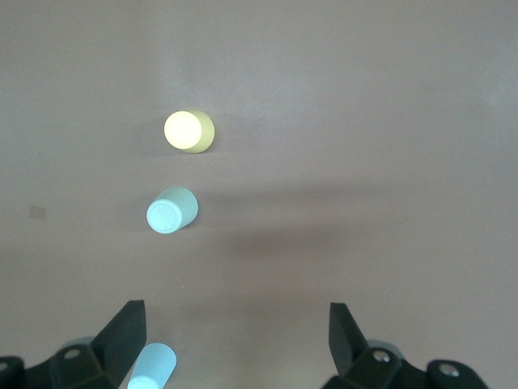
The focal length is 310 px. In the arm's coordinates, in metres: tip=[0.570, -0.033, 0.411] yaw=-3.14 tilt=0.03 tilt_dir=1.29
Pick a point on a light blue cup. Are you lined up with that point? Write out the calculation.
Light blue cup: at (173, 210)
Where the gripper would land: (254, 195)
Error right in the picture ~ -0.126 m
Error up in the picture ~ -0.009 m
Picture right, in the arm's axes = (cos(yaw), sin(yaw)) = (cos(-3.14), sin(-3.14)) = (-1.000, -0.002)
Picture up, in the arm's axes = (-sin(yaw), cos(yaw)) = (0.002, -1.000)
Move = error right * picture right + error up * picture up = -0.126 * (-1.000, -0.002) + (-0.009) * (0.002, -1.000) = (0.126, 0.009) m
Goal = tip + move = (0.570, -0.033) + (0.126, 0.009) = (0.696, -0.024) m
Distance to move = sqrt(0.126**2 + 0.009**2) = 0.126 m
Lined up (within 0.02 m)? 0.126 >= 0.02, so no
